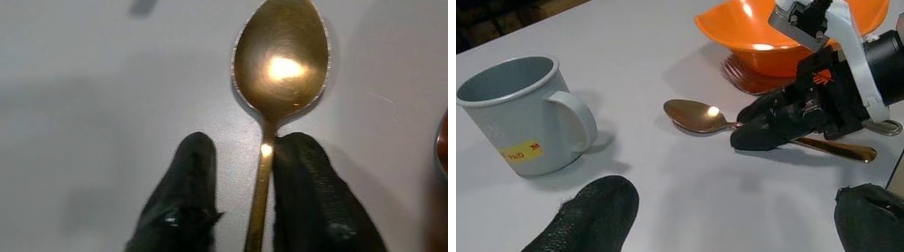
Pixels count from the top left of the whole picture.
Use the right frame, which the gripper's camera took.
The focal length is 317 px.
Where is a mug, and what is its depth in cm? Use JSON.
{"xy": [514, 112], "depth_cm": 21.5}
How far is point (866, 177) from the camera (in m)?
0.23
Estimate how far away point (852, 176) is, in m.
0.24
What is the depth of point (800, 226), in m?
0.21
